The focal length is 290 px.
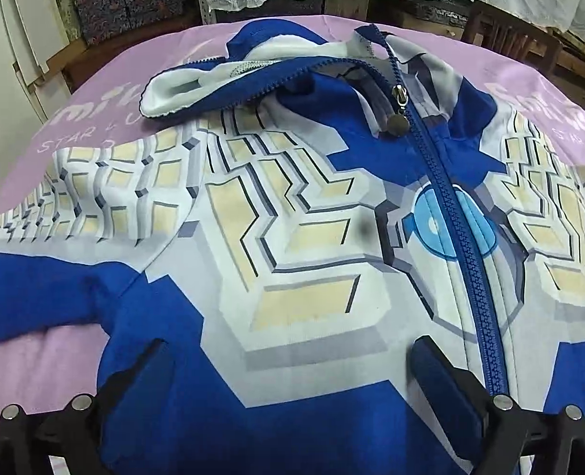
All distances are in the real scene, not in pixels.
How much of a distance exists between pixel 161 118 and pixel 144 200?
85 millimetres

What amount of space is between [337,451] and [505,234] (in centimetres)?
14.3

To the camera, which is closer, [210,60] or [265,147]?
[265,147]

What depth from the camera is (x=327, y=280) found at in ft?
0.42

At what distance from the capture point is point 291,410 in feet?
0.32

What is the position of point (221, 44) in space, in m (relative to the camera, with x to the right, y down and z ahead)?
(-0.102, -0.282, 0.351)

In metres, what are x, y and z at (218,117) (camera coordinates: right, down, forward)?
(-0.054, -0.088, 0.198)

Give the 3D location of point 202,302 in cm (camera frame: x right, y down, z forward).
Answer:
(-3.9, 2.8, 12.1)

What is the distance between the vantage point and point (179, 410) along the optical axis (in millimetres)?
94

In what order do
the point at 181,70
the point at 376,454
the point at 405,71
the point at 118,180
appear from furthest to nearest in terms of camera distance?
1. the point at 181,70
2. the point at 405,71
3. the point at 118,180
4. the point at 376,454

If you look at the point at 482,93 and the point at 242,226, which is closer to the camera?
the point at 242,226

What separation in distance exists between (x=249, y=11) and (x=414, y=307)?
1118 mm

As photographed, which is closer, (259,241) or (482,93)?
(259,241)

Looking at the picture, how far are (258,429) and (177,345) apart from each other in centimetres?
4.7

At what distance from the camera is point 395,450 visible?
0.08 m

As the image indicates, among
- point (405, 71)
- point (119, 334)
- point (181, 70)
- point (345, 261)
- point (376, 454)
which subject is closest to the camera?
point (376, 454)

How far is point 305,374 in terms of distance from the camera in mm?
105

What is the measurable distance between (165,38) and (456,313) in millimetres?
587

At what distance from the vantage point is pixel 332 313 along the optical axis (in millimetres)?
119

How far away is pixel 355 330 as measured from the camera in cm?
11.4

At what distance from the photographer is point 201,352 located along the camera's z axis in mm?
108

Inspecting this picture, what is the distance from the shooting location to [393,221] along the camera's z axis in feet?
0.47

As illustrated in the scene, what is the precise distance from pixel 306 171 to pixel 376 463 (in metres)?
0.15
